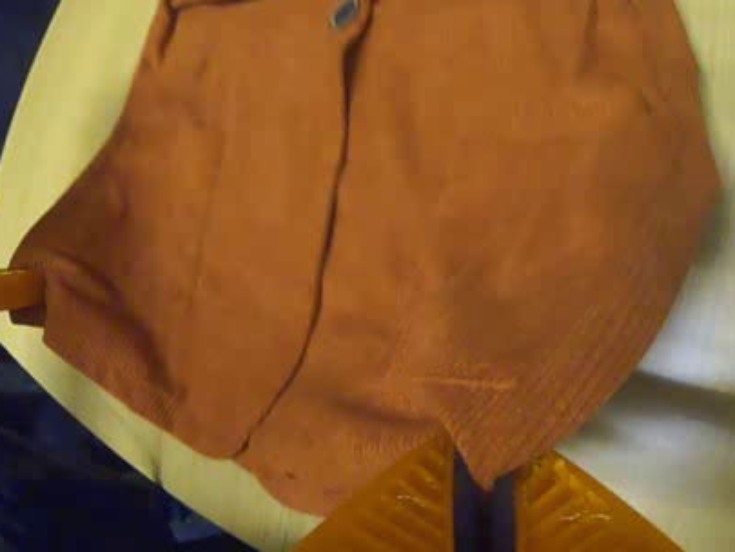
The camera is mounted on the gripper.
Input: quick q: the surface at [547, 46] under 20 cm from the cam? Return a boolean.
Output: false
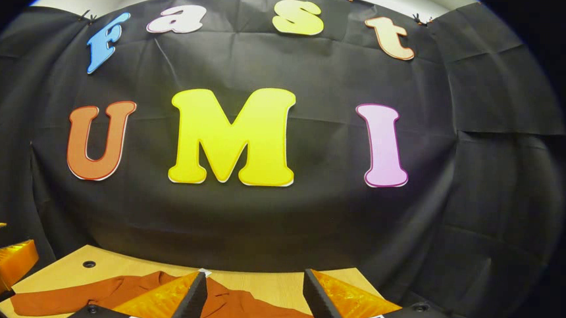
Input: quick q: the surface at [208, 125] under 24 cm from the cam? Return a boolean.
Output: false
